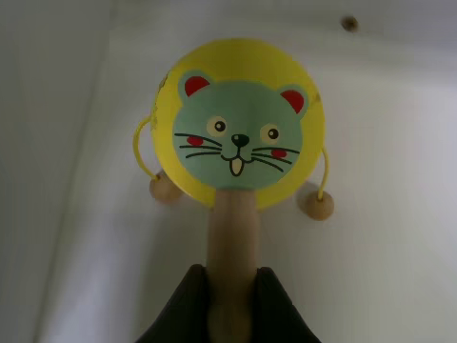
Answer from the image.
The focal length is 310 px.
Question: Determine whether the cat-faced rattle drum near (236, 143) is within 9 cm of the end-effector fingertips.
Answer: yes

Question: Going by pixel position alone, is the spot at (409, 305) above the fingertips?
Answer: no

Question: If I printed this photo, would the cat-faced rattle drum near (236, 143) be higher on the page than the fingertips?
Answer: yes

